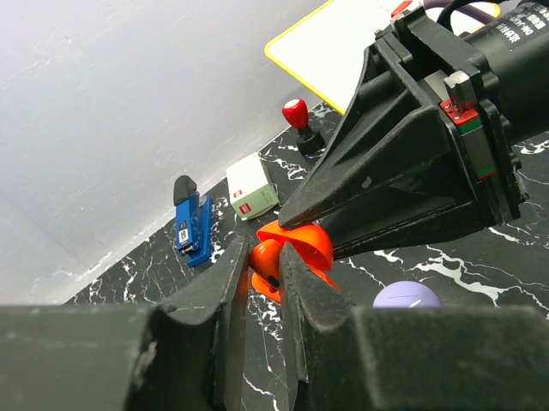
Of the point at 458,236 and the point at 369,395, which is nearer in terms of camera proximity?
the point at 369,395

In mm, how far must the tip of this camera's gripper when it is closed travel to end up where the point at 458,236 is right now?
90

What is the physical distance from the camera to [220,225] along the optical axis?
0.478 m

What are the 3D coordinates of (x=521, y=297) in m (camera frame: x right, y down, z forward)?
(0.173, 0.062, 0.227)

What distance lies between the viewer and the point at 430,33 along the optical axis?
155 mm

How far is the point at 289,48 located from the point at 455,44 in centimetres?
41.2

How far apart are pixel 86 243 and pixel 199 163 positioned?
23.1 cm

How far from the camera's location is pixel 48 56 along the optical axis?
1.459 feet

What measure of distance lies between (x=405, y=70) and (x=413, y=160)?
0.177 feet

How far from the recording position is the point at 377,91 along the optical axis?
0.170m

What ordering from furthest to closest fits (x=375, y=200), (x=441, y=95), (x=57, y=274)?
(x=57, y=274)
(x=375, y=200)
(x=441, y=95)

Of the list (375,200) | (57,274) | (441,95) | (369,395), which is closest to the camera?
(369,395)

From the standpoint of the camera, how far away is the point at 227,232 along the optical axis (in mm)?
455

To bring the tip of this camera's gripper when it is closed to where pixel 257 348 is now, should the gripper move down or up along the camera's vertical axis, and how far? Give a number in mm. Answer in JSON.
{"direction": "down", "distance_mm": 106}

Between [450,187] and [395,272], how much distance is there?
0.157 meters

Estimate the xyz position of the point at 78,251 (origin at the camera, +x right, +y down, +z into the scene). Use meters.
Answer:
(-0.315, 0.073, 0.554)

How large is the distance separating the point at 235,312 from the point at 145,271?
44.3 centimetres

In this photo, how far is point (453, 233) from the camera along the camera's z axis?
0.153 metres

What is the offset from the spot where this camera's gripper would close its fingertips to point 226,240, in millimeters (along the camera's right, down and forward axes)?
(-54, 24, 294)

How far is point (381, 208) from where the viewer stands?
0.534 feet

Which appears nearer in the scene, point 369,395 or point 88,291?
point 369,395

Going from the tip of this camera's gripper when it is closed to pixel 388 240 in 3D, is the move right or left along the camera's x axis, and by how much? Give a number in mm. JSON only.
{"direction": "right", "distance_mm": 58}

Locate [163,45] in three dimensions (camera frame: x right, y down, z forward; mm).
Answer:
(-160, -247, 508)

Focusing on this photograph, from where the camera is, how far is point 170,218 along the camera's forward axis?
57.6cm

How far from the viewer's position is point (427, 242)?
0.516ft

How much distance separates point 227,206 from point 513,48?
0.409 m
